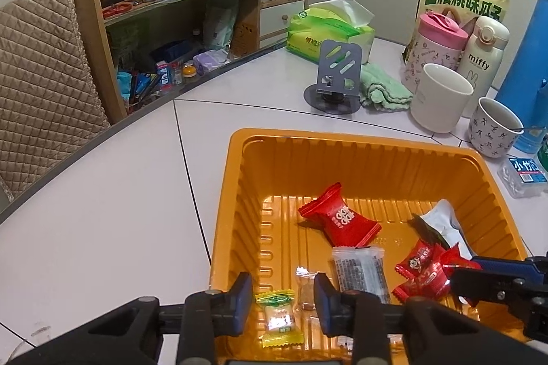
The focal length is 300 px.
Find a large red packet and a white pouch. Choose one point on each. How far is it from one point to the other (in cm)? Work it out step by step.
Large red packet: pixel (341, 216), depth ≈ 26.5 cm
White pouch: pixel (444, 222), depth ≈ 28.5 cm
Difference in the image plane ≈ 11.8 cm
Depth difference = 28.5 - 26.5 = 2.0 cm
Distance = sqrt(difference in the image plane^2 + depth difference^2) = sqrt(11.8^2 + 2.0^2) = 12.0 cm
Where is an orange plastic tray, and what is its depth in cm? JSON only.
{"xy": [235, 208], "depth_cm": 22.1}
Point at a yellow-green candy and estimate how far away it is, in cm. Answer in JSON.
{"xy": [278, 315], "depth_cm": 22.4}
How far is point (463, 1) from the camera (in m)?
0.406
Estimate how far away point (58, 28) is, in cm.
54.8
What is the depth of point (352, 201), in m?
0.316
